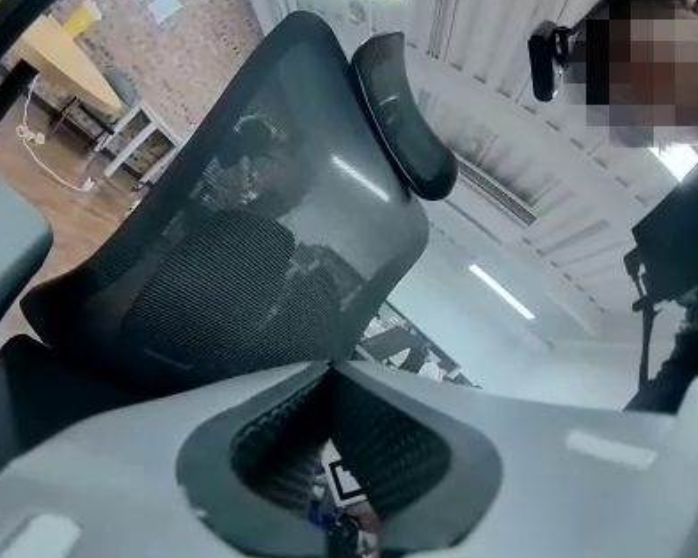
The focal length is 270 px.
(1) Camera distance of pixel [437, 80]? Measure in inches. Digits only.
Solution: 78.3
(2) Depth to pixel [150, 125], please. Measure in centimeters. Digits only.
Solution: 175.8
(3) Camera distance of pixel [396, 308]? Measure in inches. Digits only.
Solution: 178.3
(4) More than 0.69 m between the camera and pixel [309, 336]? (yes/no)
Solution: No
